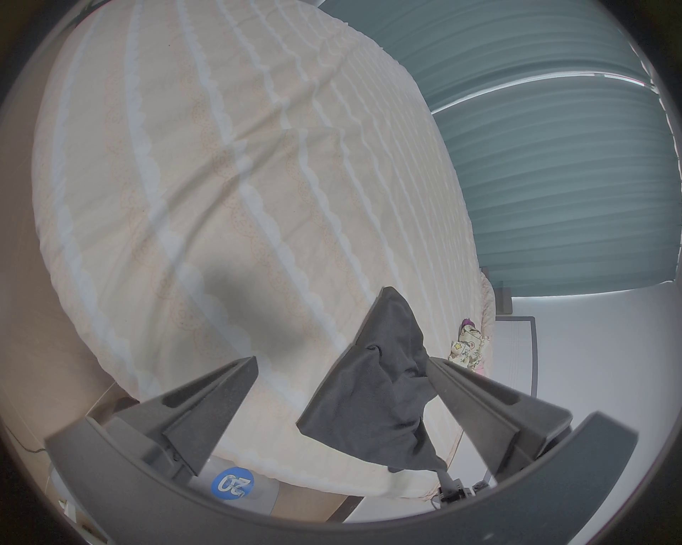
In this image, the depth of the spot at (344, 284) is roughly 21.3 centimetres.
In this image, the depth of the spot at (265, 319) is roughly 14.4 centimetres.
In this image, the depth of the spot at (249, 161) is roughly 13.6 centimetres.
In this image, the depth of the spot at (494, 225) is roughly 123.3 centimetres.
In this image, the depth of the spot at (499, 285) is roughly 150.7 centimetres.
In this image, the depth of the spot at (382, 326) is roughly 22.6 centimetres.
